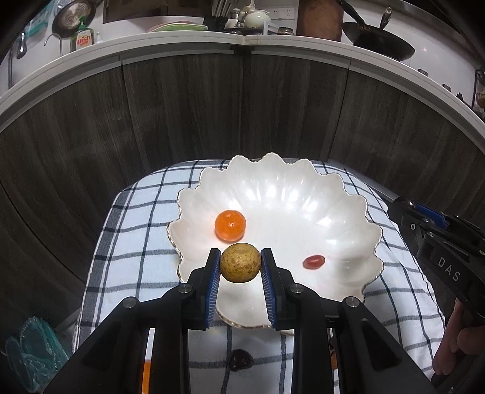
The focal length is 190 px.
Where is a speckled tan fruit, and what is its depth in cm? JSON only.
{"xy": [239, 264], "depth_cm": 10.3}
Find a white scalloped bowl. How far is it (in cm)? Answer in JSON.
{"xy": [299, 212], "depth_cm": 31.1}
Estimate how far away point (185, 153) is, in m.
0.593
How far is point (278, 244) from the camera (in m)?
0.266
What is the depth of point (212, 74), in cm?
49.1
